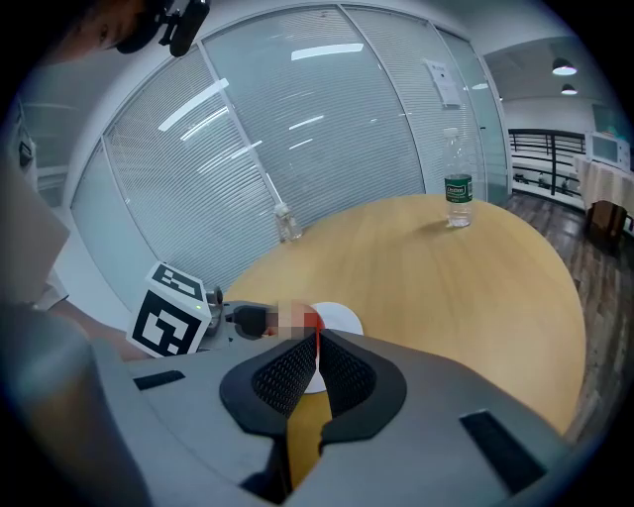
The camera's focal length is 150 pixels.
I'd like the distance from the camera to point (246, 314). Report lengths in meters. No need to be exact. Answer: 0.20 meters.
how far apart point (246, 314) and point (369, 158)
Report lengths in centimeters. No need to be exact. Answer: 106 centimeters.
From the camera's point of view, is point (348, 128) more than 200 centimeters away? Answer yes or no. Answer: No.
